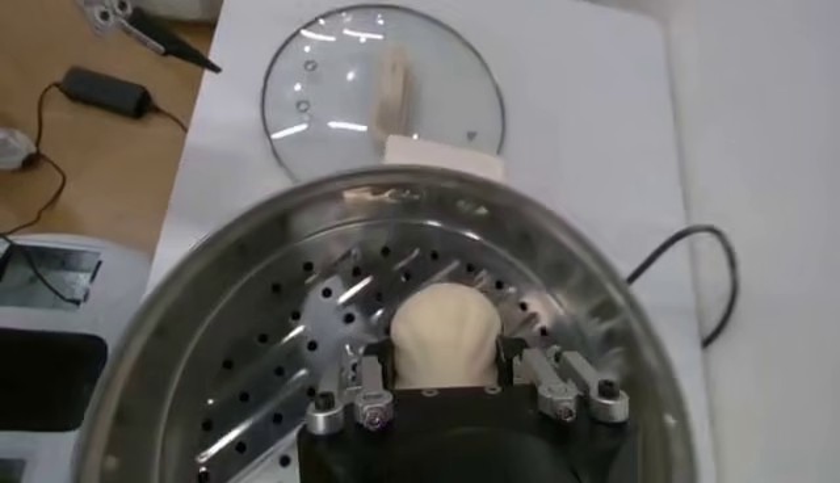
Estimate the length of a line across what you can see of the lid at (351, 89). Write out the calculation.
Physical size ≈ 26.7 cm
Edges: (262, 102), (488, 71)
Apparent size = √((488 − 262)² + (102 − 71)²) = 228 px
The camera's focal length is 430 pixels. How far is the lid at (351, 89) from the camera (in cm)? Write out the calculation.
Distance = focal length × physical size ÷ apparent size = 430 × 26.7 ÷ 228 = 50.4 cm
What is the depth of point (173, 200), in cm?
43.8
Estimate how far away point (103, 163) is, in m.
1.166
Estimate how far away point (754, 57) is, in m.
0.458
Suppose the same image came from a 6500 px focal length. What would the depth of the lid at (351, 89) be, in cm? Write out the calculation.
Distance = focal length × physical size ÷ apparent size = 6500 × 26.7 ÷ 228 = 761.2 cm
